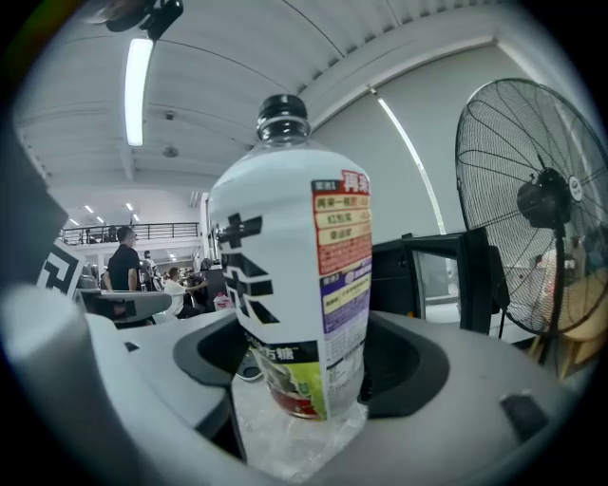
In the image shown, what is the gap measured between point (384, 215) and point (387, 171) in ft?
1.329

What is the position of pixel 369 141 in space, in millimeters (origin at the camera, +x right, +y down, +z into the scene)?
(640, -952, 1167)

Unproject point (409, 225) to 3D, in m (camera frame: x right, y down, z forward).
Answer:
(0.882, -0.115, 1.025)

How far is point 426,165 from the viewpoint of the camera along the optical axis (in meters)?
0.871

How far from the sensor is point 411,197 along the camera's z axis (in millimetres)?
992

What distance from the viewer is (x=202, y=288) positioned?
2408 millimetres

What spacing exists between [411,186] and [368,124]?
77.0 centimetres

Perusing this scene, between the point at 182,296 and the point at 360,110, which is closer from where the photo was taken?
the point at 360,110

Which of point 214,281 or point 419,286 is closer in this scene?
point 419,286

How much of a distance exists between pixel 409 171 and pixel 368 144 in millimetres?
486

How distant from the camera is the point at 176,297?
179.1 centimetres

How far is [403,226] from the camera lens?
1063 mm

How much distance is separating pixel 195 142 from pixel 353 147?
218.7 cm

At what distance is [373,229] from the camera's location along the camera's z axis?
124.8cm

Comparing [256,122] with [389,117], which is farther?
[256,122]

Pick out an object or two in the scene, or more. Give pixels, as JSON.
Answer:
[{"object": "drink bottle", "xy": [290, 257]}]

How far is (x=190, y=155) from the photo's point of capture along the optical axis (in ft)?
5.763

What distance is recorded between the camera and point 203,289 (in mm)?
2387
